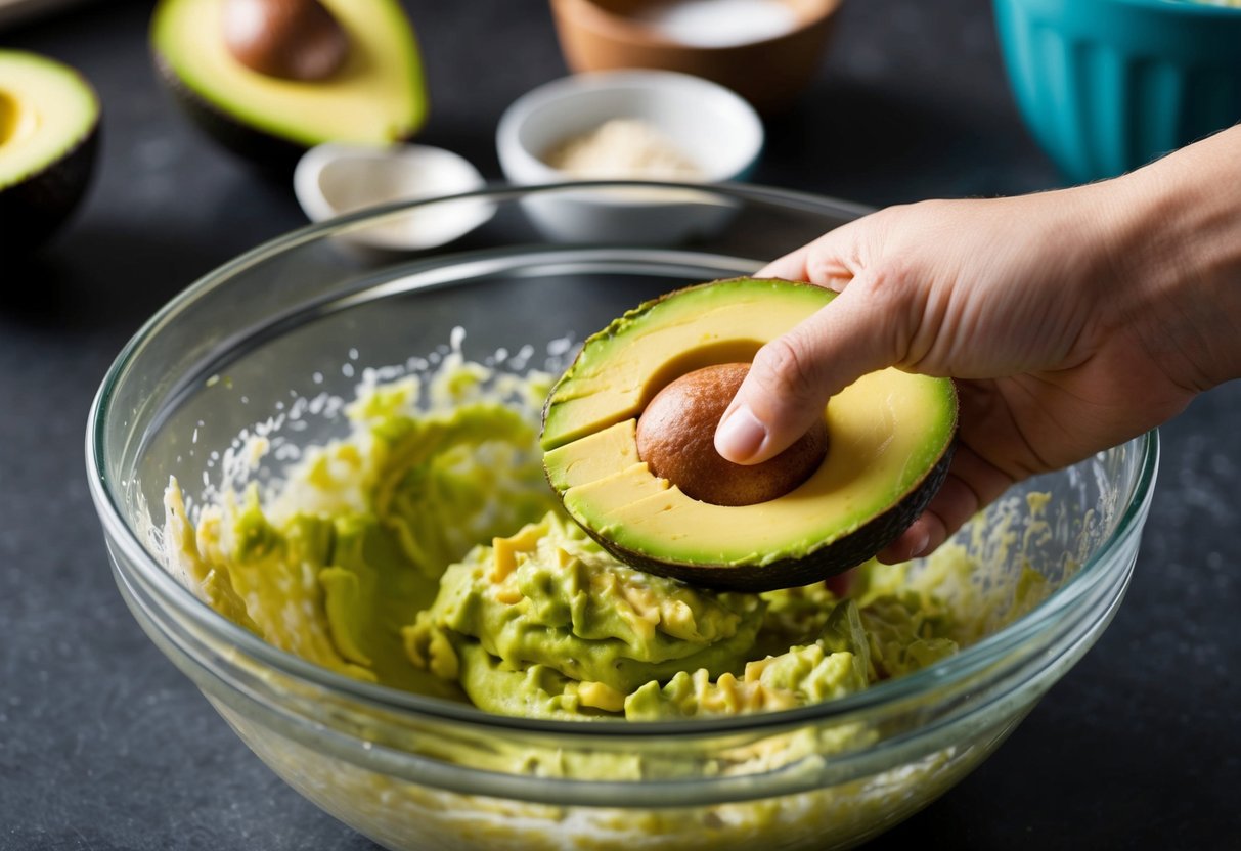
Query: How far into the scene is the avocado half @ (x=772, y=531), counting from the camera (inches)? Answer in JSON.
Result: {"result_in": 19.3}
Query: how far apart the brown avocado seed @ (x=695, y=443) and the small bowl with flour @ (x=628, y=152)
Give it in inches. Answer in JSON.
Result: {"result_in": 12.2}
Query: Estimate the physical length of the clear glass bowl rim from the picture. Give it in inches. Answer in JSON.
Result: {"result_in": 9.0}
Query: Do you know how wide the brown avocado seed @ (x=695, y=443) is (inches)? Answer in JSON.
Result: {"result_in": 1.7}
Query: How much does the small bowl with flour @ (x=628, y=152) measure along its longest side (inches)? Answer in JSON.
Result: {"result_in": 4.0}
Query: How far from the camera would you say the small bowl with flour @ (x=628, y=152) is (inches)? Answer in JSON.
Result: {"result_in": 31.2}
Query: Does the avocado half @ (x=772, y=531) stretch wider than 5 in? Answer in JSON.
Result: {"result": false}
